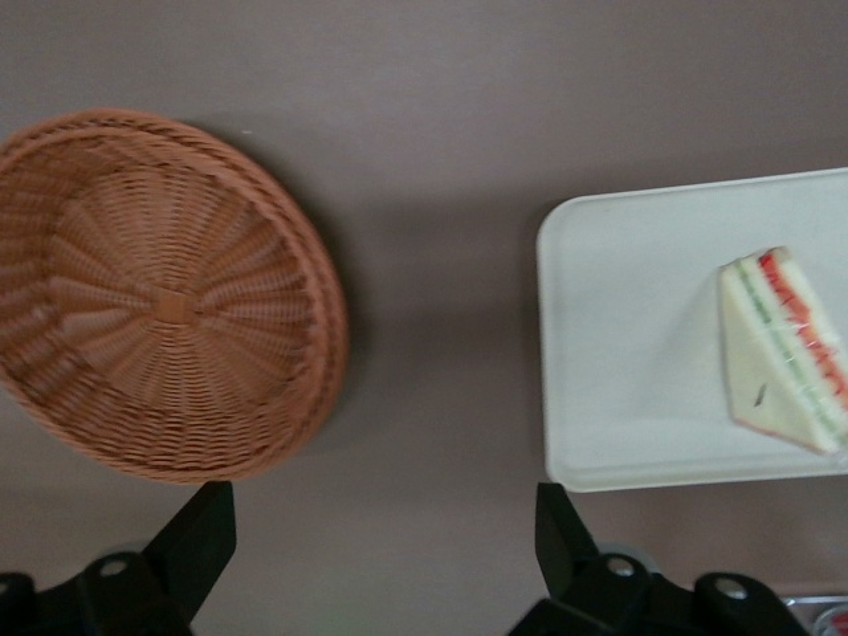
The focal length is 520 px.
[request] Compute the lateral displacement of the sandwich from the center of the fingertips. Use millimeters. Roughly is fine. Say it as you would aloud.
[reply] two hundred sixty-five millimetres right
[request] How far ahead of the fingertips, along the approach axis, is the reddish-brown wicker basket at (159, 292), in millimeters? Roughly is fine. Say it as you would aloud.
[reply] two hundred sixty millimetres
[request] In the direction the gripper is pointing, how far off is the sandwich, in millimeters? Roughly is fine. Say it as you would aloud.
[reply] two hundred one millimetres
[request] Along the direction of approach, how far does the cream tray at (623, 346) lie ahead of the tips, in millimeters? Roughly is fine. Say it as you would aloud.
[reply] two hundred sixty-four millimetres
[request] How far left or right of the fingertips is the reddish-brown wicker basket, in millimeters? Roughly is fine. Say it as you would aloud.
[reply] two hundred three millimetres left
